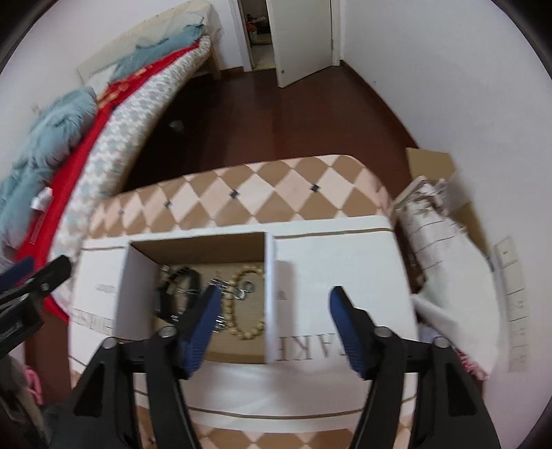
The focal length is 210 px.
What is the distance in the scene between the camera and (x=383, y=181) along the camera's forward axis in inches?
34.20

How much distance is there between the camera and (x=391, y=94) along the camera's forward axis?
0.93m

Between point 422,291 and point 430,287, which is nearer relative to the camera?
point 430,287

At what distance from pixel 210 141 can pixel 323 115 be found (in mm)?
695

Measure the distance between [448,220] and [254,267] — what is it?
0.68 meters

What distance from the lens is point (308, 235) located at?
0.28m

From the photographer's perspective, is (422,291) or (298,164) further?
(422,291)

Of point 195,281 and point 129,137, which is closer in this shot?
point 195,281

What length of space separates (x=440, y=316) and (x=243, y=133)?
123.5 cm

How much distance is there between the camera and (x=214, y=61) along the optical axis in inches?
56.48

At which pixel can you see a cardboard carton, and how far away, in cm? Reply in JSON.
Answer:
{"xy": [431, 166], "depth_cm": 58.0}

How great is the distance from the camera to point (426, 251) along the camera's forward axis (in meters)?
0.50

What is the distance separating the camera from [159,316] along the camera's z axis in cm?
21.5

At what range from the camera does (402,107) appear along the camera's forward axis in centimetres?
87.3

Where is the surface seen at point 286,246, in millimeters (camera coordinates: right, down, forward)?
(16, 15, 271)

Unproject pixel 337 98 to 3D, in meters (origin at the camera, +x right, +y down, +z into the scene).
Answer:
(0.440, -0.947, 1.221)

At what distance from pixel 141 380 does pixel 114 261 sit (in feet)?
0.67

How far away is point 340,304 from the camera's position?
89mm
